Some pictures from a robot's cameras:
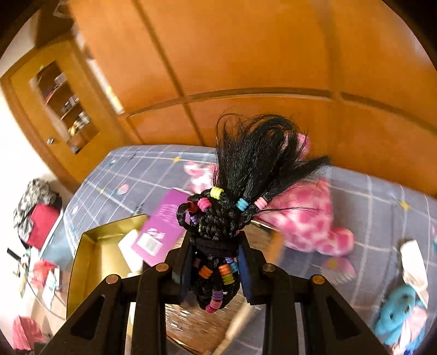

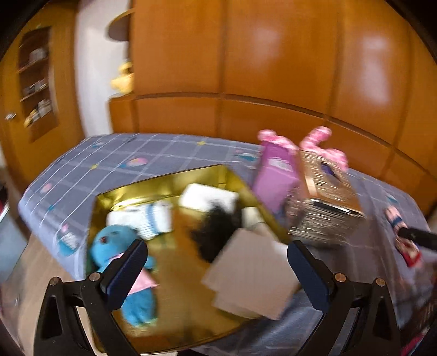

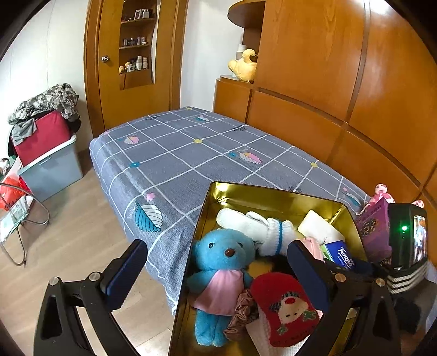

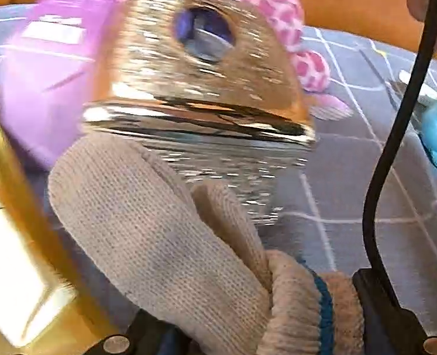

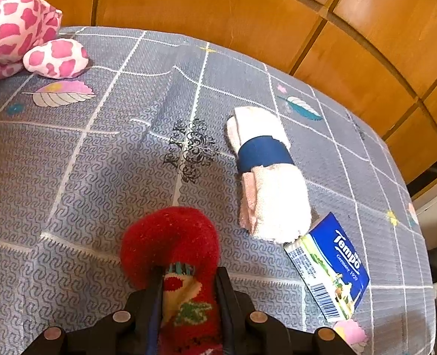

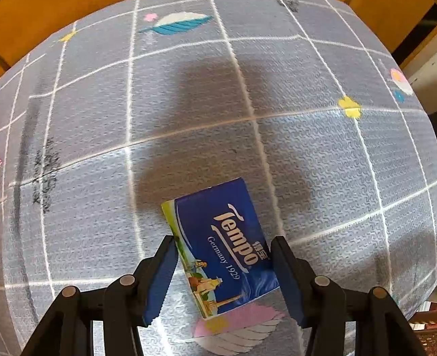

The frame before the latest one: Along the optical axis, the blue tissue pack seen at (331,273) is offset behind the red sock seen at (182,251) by 2.5 cm.
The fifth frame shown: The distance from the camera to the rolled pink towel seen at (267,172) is 15.8 cm.
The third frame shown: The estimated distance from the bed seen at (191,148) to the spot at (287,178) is 26.9 cm.
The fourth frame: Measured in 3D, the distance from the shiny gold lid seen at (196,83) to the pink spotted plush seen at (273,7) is 16.8 cm.
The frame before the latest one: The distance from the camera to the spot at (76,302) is 8.9 cm.
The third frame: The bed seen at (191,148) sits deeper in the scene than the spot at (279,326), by 34.7 cm.
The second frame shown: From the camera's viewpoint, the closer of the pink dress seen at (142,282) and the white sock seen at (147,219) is the pink dress.
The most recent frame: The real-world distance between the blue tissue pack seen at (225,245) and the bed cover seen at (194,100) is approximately 12.3 cm.
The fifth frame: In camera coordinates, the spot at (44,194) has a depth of 11.7 cm.
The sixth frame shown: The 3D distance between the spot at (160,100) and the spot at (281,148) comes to 11.1 cm.
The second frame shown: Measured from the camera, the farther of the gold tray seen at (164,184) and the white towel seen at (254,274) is the gold tray.
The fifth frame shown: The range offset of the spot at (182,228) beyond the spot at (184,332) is 3.4 cm.
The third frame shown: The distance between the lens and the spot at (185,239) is 24.5 cm.
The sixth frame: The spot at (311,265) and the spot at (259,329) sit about 6.4 cm from each other.
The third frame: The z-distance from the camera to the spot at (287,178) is 39.4 cm.
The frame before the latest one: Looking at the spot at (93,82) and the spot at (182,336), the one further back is the spot at (93,82).
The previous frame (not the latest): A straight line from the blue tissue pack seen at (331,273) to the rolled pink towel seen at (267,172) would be 8.4 cm long.
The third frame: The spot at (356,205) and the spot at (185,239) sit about 43.4 cm from each other.
